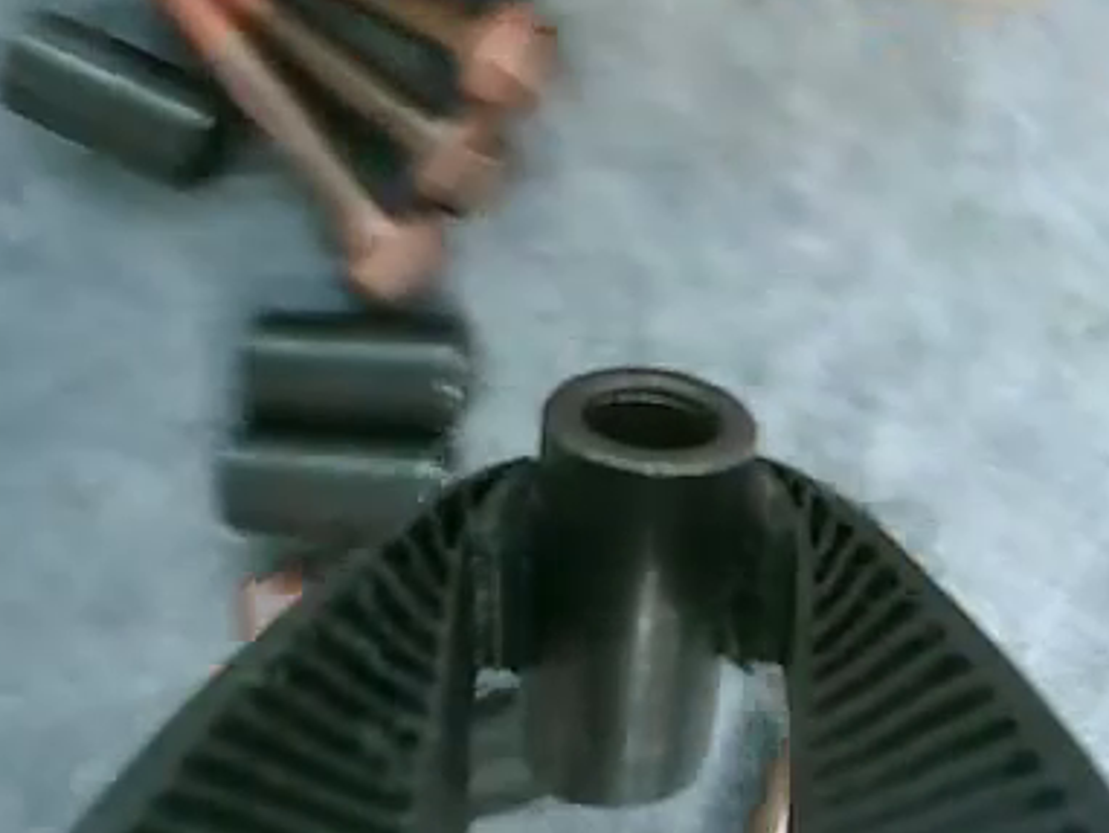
**Question:** Would moving the gripper rightward in the image take it from the single sleeve at <108, 97> toward the black sleeve at <637, 631>?
a: yes b: no
**Answer:** a

**Question:** If the robot pushed the black sleeve at <637, 631> sideways toward the single sleeve at <108, 97>, would it push to the left or right, as seen by the camera?
a: right b: left
**Answer:** b

